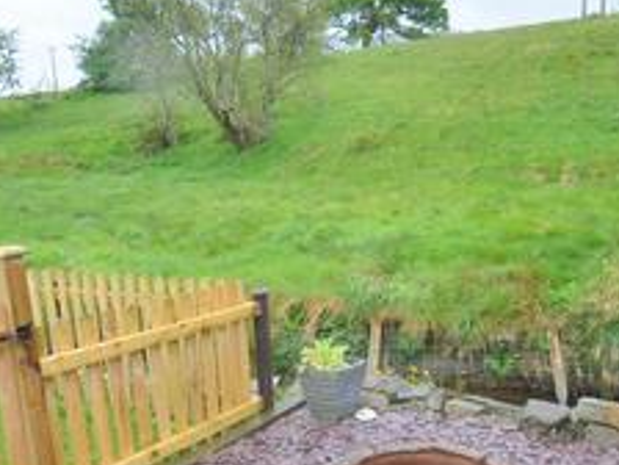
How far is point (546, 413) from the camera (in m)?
4.723
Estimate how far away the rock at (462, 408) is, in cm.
515.6
